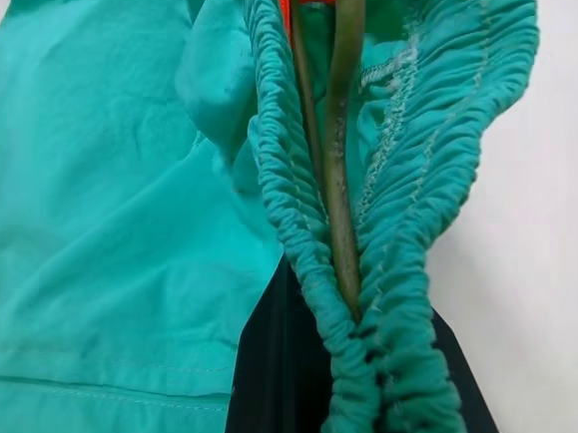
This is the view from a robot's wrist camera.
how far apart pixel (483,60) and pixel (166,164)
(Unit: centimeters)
11.5 cm

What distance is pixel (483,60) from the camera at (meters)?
0.068 m

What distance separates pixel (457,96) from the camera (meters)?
0.068 m

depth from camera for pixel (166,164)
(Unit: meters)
0.149 m

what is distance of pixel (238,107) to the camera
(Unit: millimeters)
104 mm

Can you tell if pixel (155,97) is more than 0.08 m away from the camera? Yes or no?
Yes

